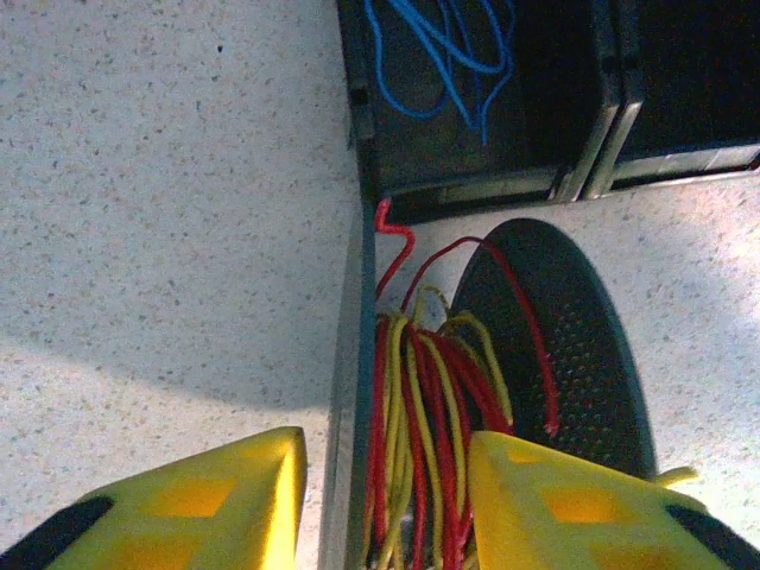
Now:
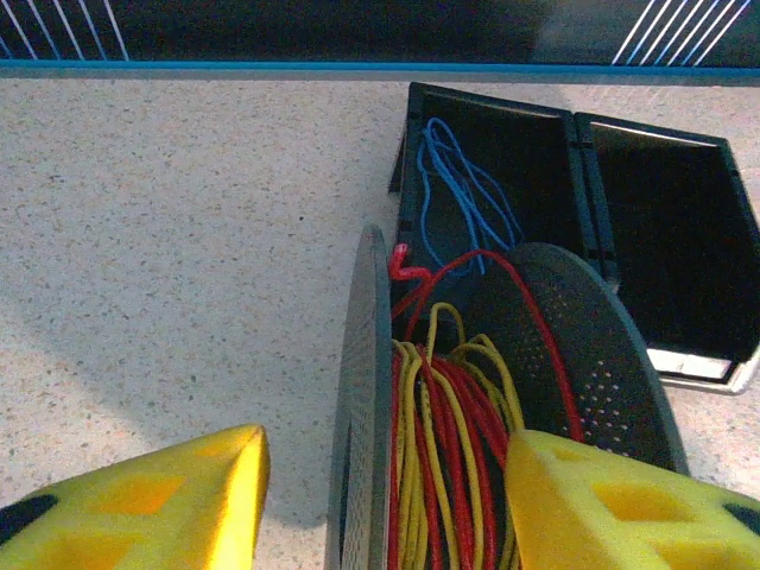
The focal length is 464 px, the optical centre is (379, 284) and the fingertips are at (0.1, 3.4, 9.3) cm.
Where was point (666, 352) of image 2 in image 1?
[693, 153]
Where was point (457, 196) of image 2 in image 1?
[409, 20]
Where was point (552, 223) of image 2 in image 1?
[555, 5]
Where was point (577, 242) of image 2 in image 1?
[588, 46]
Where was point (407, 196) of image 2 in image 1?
[352, 46]
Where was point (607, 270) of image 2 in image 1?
[628, 83]
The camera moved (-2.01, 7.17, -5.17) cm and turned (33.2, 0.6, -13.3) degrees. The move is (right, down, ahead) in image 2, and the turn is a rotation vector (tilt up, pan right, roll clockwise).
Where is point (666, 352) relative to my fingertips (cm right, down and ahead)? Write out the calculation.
Match in image 1: (693, 153)
Lens distortion: small
With the camera's turn undone = (693, 153) rotated by (-33.2, -0.6, 13.3) degrees = (693, 508)
Parallax in y = 508 - 352 = 156 px
Pixels from centre = 508 - 284 = 224 px
Depth = (focal length * move down - pixels from centre * move ahead) / parallax = (464 * 7.17 - 224 * (-5.17)) / 156 = (3326.88 - (-1158.08)) / 156 = 4484.96 / 156 = 28.7 cm
Right of the camera ≈ 17.9 cm
Down from the camera ≈ 4.3 cm
From the fingertips = (right, down, depth) - fingertips = (17.9, 4.3, 28.7) - (0.1, 3.4, 9.3) = (17.8, 0.9, 19.4) cm
Between the fingers? no
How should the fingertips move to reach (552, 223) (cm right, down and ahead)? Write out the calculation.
Match in image 1: (555, 5)
Lens distortion: small
With the camera's turn undone = (555, 5) rotated by (-33.2, -0.6, 13.3) degrees = (551, 340)
Parallax in y = 340 - 223 = 117 px
Pixels from centre = 340 - 284 = 56 px
Depth = (focal length * move down - pixels from centre * move ahead) / parallax = (464 * 7.17 - 56 * (-5.17)) / 117 = (3326.88 - (-289.52)) / 117 = 3616.4 / 117 = 30.9 cm
Right of the camera = (x - centre x) * depth / focal length = (552 - 379) * 30.9 / 464 = 11.5 cm
Down from the camera = (y - centre y) * depth / focal length = (223 - 284) * 30.9 / 464 = -4.1 cm
From the fingertips = (right, down, depth) - fingertips = (11.5, -4.1, 30.9) - (0.1, 3.4, 9.3) = (11.4, -7.5, 21.6) cm
Between the fingers? no
